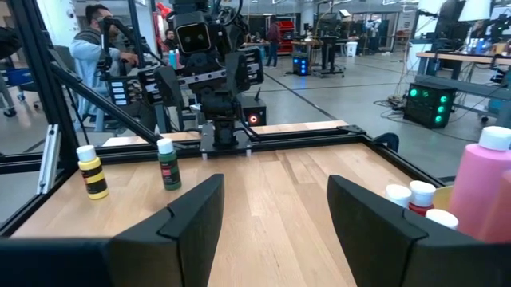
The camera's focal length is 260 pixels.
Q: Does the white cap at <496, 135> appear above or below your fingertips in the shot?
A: above
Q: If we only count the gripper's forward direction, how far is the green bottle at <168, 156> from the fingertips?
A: about 34 cm
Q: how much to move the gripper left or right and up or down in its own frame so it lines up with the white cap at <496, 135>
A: right by 27 cm; down by 4 cm
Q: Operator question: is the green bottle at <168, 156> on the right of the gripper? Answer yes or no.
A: no
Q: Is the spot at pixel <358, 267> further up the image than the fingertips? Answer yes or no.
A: no
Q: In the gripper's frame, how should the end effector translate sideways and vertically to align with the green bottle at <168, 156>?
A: left by 17 cm; down by 14 cm
